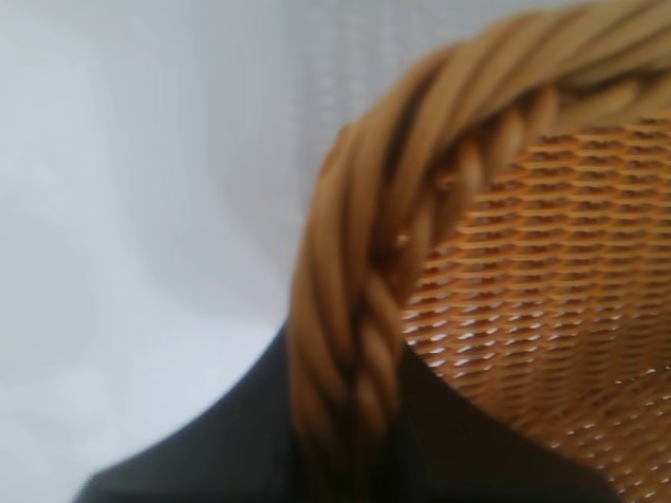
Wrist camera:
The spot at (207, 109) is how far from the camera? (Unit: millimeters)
I'd estimate 198 millimeters.
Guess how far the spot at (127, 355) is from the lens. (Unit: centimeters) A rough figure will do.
About 22 centimeters from the camera.
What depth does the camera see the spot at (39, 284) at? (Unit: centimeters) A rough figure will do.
It's about 20 centimeters away.
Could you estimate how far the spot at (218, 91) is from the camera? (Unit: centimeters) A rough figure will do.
20 centimeters, roughly.
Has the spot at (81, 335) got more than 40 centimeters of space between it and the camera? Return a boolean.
False
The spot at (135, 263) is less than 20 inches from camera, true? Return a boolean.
True
